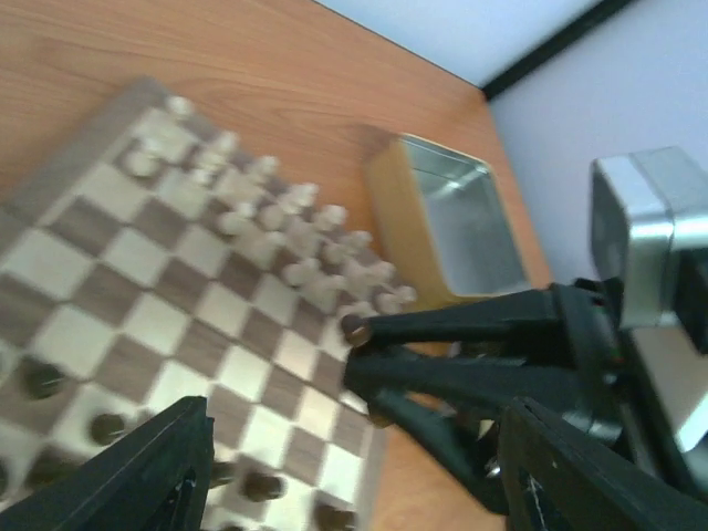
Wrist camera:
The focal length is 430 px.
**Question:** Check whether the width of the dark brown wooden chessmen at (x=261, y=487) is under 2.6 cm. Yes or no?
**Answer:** yes

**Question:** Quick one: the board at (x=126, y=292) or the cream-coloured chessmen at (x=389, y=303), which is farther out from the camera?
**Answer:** the cream-coloured chessmen

